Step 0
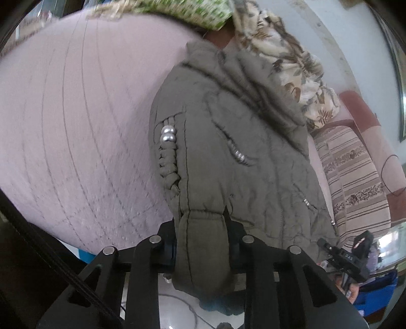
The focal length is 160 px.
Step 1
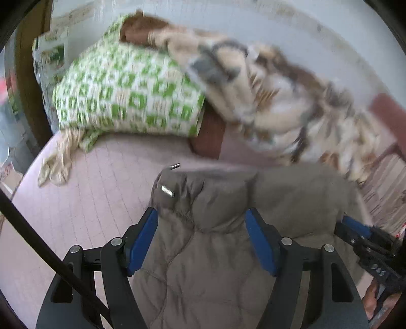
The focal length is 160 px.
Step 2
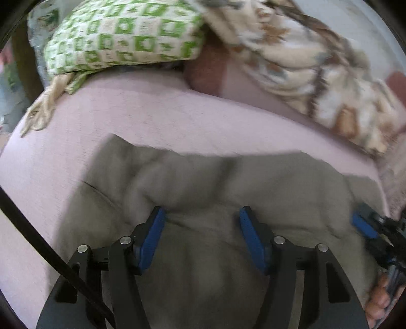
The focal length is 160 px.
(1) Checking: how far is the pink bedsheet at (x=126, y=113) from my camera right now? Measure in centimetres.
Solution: The pink bedsheet at (x=126, y=113) has a depth from the camera of 25.6 centimeters.
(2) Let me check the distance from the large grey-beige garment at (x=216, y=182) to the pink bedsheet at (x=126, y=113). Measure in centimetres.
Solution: The pink bedsheet at (x=126, y=113) lies at a distance from the large grey-beige garment at (x=216, y=182) of about 22.5 centimeters.
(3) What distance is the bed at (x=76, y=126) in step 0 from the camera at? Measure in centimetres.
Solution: The bed at (x=76, y=126) in step 0 is at a depth of 14.4 centimeters.
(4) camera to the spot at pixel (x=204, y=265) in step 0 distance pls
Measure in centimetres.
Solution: The estimated depth of the spot at pixel (x=204, y=265) in step 0 from the camera is 7.3 centimeters.
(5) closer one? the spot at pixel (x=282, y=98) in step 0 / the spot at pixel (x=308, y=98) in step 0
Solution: In the depth comparison of the spot at pixel (x=282, y=98) in step 0 and the spot at pixel (x=308, y=98) in step 0, the closer one is the spot at pixel (x=282, y=98) in step 0.
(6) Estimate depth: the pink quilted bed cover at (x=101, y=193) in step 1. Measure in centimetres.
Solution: The scene depth at the pink quilted bed cover at (x=101, y=193) in step 1 is 30.1 centimeters.
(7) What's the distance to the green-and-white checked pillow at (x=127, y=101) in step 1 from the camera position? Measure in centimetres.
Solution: Seen from the camera, the green-and-white checked pillow at (x=127, y=101) in step 1 lies at a depth of 28.3 centimeters.
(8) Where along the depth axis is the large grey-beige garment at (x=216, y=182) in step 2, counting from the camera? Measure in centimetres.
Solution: The z-distance from the camera to the large grey-beige garment at (x=216, y=182) in step 2 is 13.9 centimeters.
